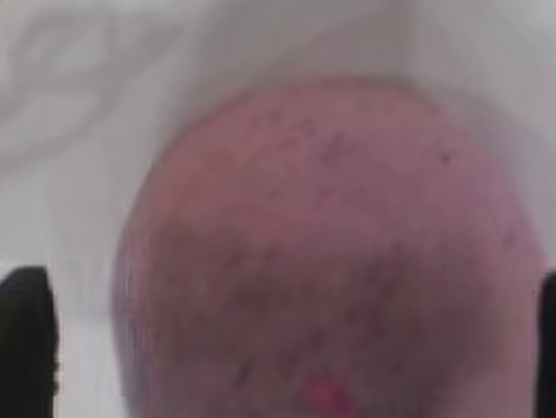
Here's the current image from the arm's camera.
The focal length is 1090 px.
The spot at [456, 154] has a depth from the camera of 0.154 m.
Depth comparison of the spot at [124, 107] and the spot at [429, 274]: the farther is the spot at [124, 107].
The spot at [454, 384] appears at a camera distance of 0.141 m.
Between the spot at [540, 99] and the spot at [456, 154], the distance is 0.017 m.
